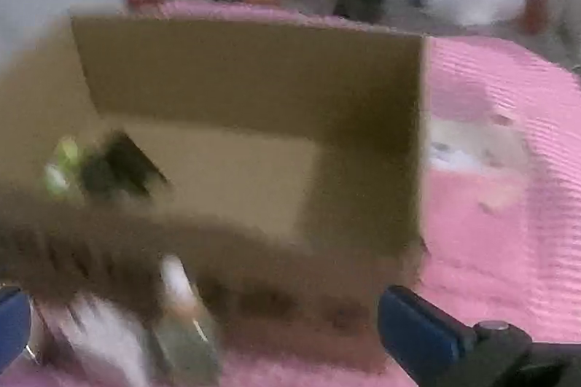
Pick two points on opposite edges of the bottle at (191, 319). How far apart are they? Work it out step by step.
Real size ≈ 2.9 cm
Edge pixels: (156, 323), (212, 318)
Size in pixels = √((212 − 156)² + (323 − 318)²) = 56 px
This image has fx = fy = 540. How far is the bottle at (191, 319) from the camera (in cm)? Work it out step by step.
Depth = focal length × real size / size in pixels = 540 × 2.9 / 56 = 28.0 cm
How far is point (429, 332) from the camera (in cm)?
9.8
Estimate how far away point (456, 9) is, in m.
1.60
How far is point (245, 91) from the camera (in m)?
0.45
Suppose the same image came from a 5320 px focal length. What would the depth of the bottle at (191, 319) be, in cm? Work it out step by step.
Depth = focal length × real size / size in pixels = 5320 × 2.9 / 56 = 275.5 cm
